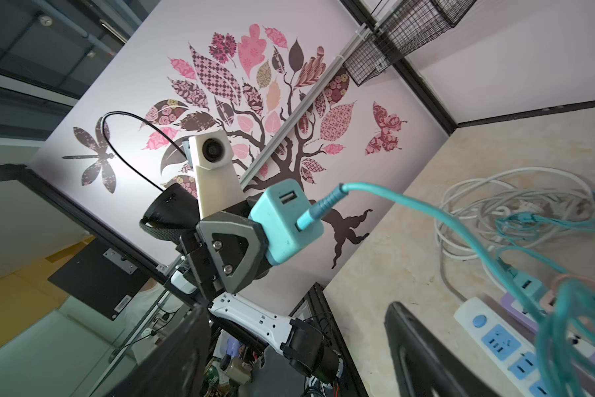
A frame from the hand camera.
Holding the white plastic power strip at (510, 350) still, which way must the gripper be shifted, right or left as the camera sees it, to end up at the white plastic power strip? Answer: right
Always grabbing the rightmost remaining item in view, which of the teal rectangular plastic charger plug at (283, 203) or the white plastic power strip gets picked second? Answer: the teal rectangular plastic charger plug
